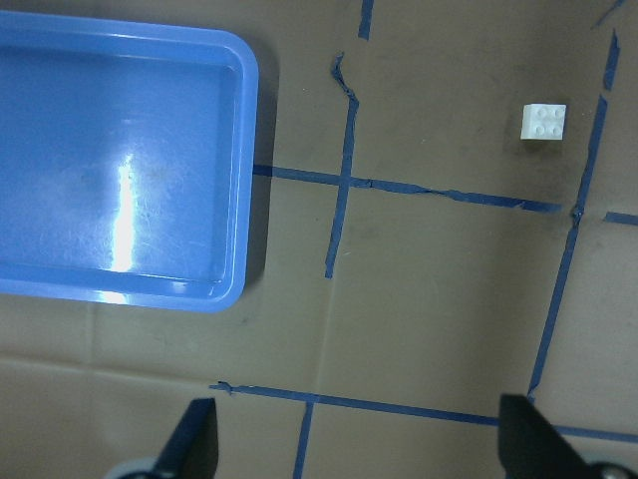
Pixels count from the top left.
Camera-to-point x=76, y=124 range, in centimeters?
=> 45.5
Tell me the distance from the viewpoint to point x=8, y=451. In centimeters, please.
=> 52.7
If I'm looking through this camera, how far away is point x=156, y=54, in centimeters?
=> 43.4
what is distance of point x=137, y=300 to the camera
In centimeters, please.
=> 46.1
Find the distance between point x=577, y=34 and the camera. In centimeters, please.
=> 43.5
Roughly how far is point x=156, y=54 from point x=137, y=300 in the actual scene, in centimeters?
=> 23.9
